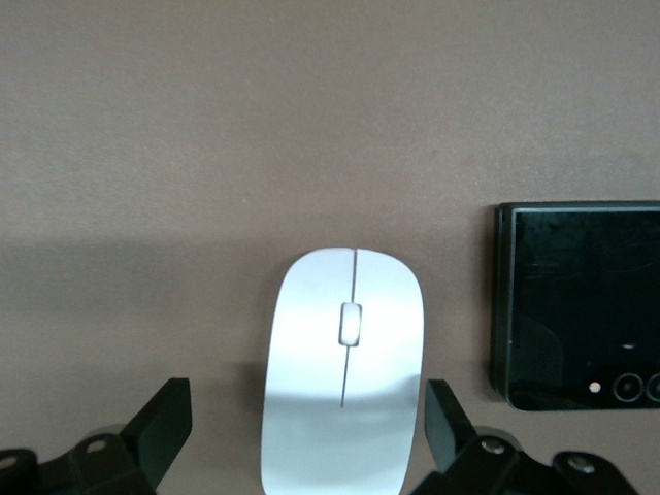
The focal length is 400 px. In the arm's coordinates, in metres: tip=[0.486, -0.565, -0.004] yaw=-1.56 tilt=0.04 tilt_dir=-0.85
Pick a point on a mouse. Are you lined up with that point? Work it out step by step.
Mouse: at (342, 385)
Where the gripper would land: (308, 403)
Error right in the image ≈ 0.013 m
Error up in the image ≈ 0.016 m
Image right, in the arm's axes = (cos(yaw), sin(yaw)) = (cos(-1.56), sin(-1.56)) = (0.011, -1.000)
Image up, in the arm's axes = (-sin(yaw), cos(yaw)) = (1.000, 0.011)
Move = error right × image right + error up × image up = 0.013 × (0.011, -1.000) + 0.016 × (1.000, 0.011) = (0.016, -0.013) m
New position = tip + move = (0.486, -0.565) + (0.016, -0.013) = (0.502, -0.578) m
Length of the move = √(0.016² + (-0.013)²) = 0.021 m
Lined up (within 0.02 m)? 0.021 ≥ 0.02, so no
